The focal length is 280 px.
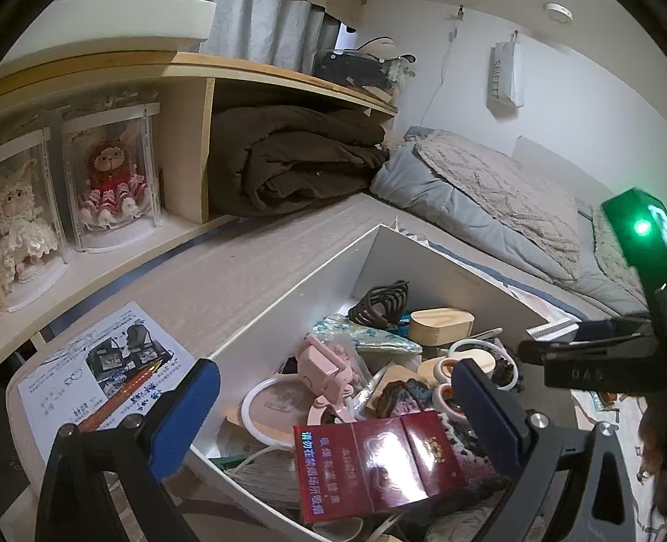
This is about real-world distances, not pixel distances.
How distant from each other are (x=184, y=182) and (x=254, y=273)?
0.674ft

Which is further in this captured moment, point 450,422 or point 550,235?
point 550,235

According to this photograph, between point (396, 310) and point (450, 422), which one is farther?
point (396, 310)

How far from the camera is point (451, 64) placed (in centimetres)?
88.8

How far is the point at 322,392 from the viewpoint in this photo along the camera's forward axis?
17.7 cm

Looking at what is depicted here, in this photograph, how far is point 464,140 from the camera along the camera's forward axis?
0.889 meters

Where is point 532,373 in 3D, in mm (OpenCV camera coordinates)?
(218, 109, 230)

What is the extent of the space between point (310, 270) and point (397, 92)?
3.035 ft

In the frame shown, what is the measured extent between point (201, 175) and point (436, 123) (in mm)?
1074

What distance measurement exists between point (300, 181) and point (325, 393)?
38.5 centimetres

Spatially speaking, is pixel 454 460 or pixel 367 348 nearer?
pixel 454 460

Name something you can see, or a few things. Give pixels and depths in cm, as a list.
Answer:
- folded brown blanket [295,158]: 43.6 cm
- grey blanket [435,198]: 75.7 cm
- wooden shelf [192,70]: 26.9 cm
- bed [494,198]: 73.5 cm

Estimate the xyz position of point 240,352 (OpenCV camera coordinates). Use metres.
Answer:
(-0.054, 0.047, 0.148)

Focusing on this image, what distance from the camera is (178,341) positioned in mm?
260

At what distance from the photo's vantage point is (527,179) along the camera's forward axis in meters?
0.810

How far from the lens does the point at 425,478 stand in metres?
0.108

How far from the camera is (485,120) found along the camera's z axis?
0.942 m

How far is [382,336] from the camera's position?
25.2cm
